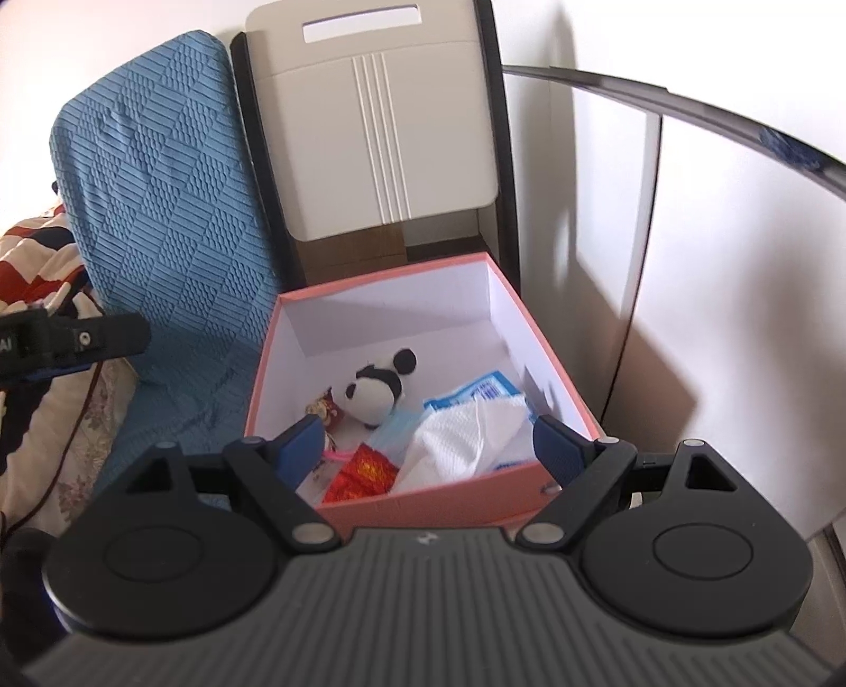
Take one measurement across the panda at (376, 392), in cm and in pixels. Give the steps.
Real size: about 10.4 cm
Endpoints: (346, 413), (416, 366)
Apparent size = sqrt((416 - 346)^2 + (413 - 366)^2) = 84 px
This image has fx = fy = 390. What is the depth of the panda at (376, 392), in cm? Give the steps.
Depth = focal length * real size / apparent size = 390 * 10.4 / 84 = 48.3 cm
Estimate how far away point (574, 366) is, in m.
0.695
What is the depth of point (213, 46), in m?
0.346
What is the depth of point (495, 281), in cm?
52.5
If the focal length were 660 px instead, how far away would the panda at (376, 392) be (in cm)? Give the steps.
Depth = focal length * real size / apparent size = 660 * 10.4 / 84 = 81.7 cm
